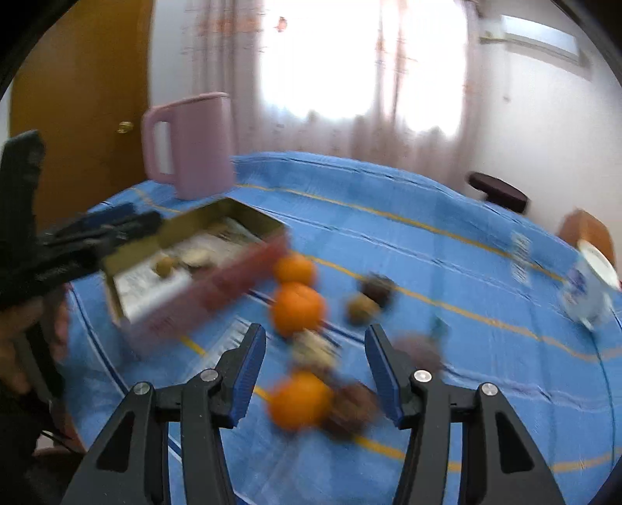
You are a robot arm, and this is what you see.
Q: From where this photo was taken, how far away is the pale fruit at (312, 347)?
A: 15.6 cm
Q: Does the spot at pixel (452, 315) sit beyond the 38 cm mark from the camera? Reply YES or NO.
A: NO
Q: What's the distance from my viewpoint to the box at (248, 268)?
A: 22.4 cm
